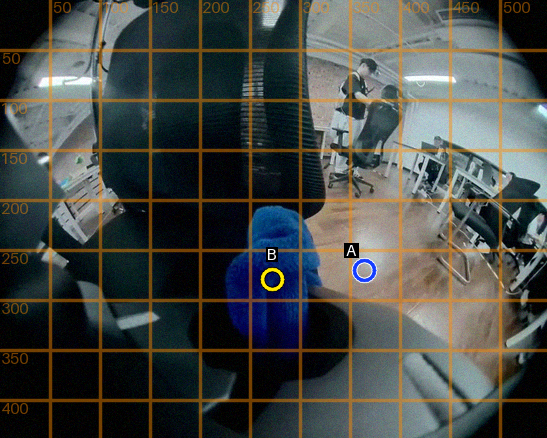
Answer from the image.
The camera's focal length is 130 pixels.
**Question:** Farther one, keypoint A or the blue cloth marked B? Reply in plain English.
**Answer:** Of the two, keypoint A and the blue cloth marked B, the farther is keypoint A.

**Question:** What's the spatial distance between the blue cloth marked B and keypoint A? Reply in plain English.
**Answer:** The Euclidean distance from the blue cloth marked B to keypoint A measures 1002 millimetres.

